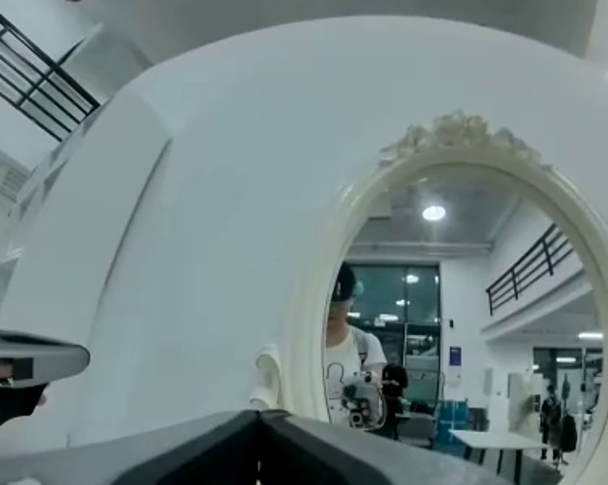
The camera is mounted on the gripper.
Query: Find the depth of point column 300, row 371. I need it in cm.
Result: 28.4 centimeters, roughly.
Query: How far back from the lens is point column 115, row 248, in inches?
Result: I'd estimate 23.2 inches.
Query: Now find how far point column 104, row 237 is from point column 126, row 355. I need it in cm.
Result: Roughly 35.6 centimeters.
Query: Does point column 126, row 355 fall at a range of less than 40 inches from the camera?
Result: yes
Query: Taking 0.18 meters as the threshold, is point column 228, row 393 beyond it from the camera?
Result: yes
